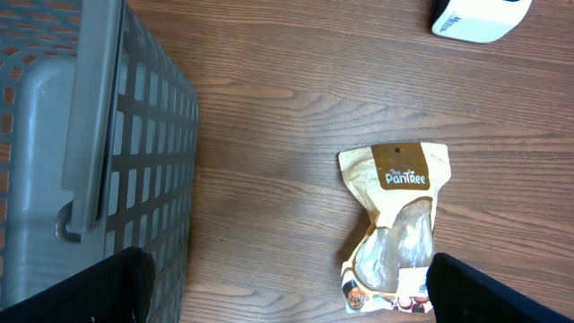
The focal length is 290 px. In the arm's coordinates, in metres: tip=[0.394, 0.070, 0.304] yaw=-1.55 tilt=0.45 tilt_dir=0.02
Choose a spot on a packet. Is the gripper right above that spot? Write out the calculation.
Packet: pixel (395, 173)
Spot straight below the gripper: (287, 184)
Offset right in the image ≈ 0.139 m
Offset up in the image ≈ 0.019 m
Image right, in the arm's axes = (cos(yaw), sin(yaw)) = (cos(-1.55), sin(-1.55)) = (0.021, -1.000)
Image up, in the arm's axes = (-sin(yaw), cos(yaw)) = (1.000, 0.021)
Move = offset right · image right + offset up · image up = 0.139 · (0.021, -1.000) + 0.019 · (1.000, 0.021) = (0.022, -0.139) m
Goal = tip + move = (0.394, 0.070) + (0.022, -0.139) = (0.416, -0.069) m
Length of the move = √(0.022² + (-0.139)²) = 0.141 m
Lined up (within 0.02 m)? 0.141 ≥ 0.02, so no
